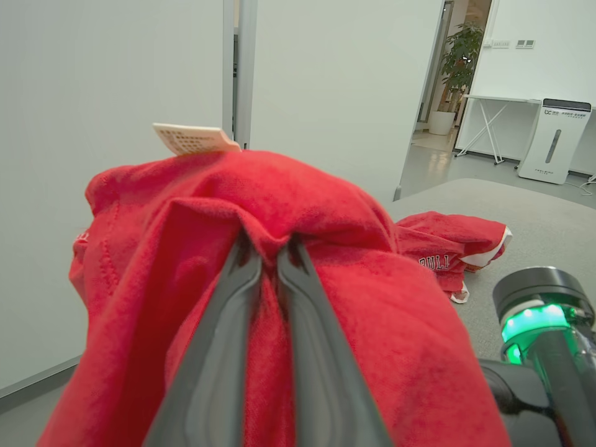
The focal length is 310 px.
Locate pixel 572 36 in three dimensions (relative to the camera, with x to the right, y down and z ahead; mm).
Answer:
(2586, -1761, 2954)

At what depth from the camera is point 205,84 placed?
62.1cm

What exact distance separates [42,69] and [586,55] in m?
4.183

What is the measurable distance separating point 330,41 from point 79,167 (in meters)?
0.728

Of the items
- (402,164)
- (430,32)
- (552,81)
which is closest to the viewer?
(430,32)

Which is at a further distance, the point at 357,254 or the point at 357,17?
the point at 357,17

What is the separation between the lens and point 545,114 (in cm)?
283.0

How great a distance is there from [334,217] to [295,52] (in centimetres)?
80.8

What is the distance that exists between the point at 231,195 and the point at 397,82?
1.271 meters

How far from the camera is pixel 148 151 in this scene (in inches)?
22.60

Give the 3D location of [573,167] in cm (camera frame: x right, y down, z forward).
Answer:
(275.5, -56.0, 326.4)

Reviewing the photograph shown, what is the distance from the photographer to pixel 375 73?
1.056 m

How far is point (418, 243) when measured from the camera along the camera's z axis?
0.498m

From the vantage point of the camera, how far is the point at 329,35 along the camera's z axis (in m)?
0.838

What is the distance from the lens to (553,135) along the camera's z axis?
2851 millimetres

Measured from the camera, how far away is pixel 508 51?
3333 mm

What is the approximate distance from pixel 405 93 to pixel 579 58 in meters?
2.984

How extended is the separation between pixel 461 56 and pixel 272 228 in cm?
522.1

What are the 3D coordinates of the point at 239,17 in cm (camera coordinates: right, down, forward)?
(-12.6, -45.2, 63.4)

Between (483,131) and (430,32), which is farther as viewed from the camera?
(483,131)

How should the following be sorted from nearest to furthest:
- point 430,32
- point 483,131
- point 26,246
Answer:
point 26,246, point 430,32, point 483,131

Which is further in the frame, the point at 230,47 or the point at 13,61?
the point at 230,47

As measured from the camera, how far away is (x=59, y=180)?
18.55 inches
